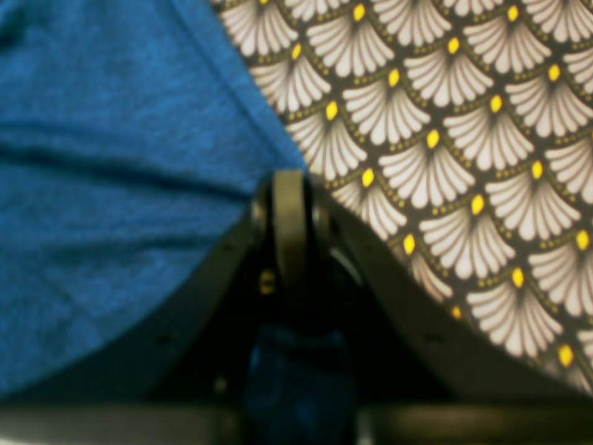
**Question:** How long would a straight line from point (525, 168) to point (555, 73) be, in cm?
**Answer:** 3.9 centimeters.

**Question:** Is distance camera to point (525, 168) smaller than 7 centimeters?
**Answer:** Nope.

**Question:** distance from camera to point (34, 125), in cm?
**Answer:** 12.2 centimeters.

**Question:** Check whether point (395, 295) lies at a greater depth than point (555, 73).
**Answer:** Nope.

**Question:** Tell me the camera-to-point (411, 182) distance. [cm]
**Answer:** 11.7 centimeters.

